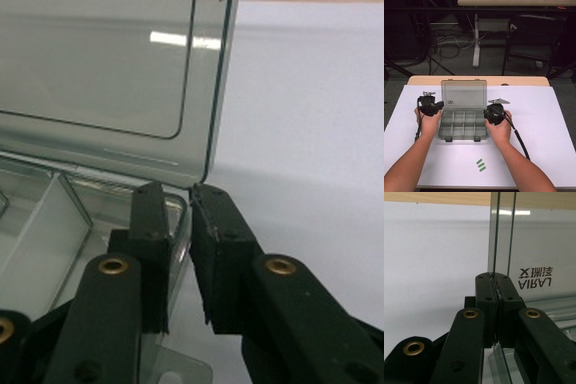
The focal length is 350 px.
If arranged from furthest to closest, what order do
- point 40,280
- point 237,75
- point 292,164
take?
point 237,75, point 292,164, point 40,280

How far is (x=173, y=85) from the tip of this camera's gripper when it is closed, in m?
0.047

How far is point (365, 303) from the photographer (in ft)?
0.431

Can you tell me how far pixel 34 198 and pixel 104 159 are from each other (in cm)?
4.3

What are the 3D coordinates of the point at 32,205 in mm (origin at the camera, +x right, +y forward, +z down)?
(-78, 161, 7)

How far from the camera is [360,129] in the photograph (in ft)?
0.575

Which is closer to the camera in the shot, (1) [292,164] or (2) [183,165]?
(2) [183,165]

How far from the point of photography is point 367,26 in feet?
0.712

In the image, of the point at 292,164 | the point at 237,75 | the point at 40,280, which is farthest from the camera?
the point at 237,75

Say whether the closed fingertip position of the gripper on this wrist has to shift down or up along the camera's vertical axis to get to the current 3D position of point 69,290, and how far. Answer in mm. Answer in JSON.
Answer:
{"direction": "down", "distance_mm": 34}

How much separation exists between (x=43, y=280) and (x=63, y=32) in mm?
95

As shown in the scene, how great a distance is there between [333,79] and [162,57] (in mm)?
112

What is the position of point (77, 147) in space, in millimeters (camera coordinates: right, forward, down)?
(-49, 143, -19)

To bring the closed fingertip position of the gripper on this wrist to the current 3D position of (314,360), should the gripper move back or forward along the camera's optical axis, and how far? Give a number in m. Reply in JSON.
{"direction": "back", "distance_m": 0.061}

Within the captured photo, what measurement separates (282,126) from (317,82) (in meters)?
0.038

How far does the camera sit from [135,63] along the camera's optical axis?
0.126 m

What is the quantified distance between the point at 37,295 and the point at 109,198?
1.72 inches

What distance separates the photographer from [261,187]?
16.0cm

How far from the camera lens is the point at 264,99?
191 millimetres

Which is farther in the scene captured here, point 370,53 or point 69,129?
point 370,53

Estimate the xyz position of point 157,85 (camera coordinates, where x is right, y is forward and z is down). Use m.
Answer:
(-0.013, 0.128, -0.039)

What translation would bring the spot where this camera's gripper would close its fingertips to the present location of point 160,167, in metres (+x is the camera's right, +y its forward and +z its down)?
(-0.006, 0.017, -0.016)

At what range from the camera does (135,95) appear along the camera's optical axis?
5.13 inches

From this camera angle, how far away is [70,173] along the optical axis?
121 millimetres

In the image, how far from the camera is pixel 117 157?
0.141 meters

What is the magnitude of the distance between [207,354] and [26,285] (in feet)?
0.221

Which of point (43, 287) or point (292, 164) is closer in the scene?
point (43, 287)
